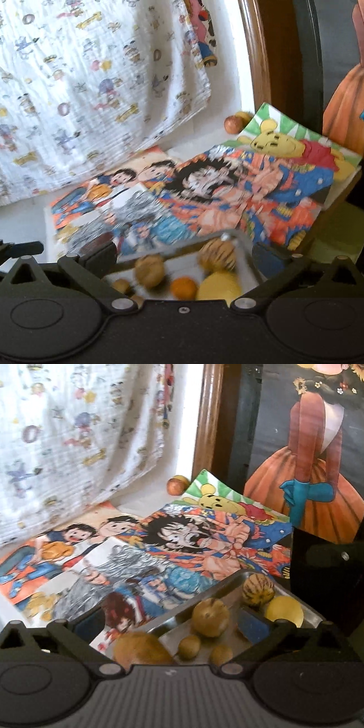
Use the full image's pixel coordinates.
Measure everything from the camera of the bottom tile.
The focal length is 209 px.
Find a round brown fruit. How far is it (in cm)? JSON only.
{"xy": [210, 617], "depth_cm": 24.6}
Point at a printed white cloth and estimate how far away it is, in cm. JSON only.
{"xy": [43, 447], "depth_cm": 29.5}
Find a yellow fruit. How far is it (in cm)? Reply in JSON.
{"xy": [284, 612], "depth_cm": 24.6}
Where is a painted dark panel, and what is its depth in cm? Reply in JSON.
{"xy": [309, 447], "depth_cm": 62.9}
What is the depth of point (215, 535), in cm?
49.8
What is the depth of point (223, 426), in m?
0.691
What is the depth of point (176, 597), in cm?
32.0
